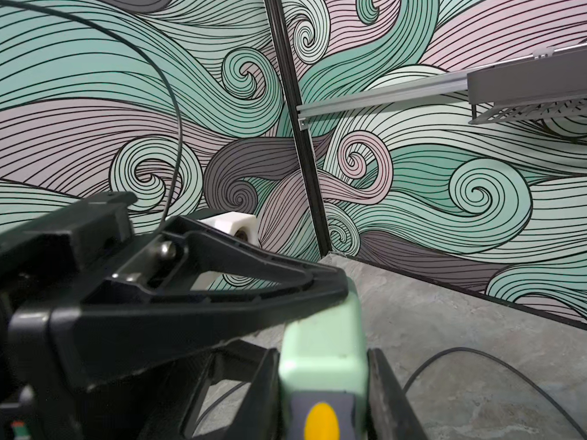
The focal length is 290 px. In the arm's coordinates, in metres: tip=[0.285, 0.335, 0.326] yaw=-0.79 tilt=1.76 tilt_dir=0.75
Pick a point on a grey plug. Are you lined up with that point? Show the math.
Grey plug: pixel (322, 431)
Going straight down, the gripper lands at: (320, 366)
Gap right in the picture: about 0.002 m
Gap up in the picture: about -0.025 m
Picture right, in the arm's axes = (cos(yaw), sin(yaw)) = (cos(-0.79), sin(-0.79)) = (0.704, -0.710)
Picture up, in the arm's axes = (-sin(yaw), cos(yaw)) = (0.710, 0.704)
Move = gap right * picture right + gap up * picture up = 0.002 * (0.704, -0.710) + (-0.025) * (0.710, 0.704) = (-0.016, -0.019) m
Goal = tip + move = (0.285, 0.335) + (-0.016, -0.019) = (0.269, 0.316) m
Distance to move = sqrt((-0.016)^2 + (-0.019)^2) = 0.025 m
Lined up (within 0.02 m)? 0.025 >= 0.02, so no
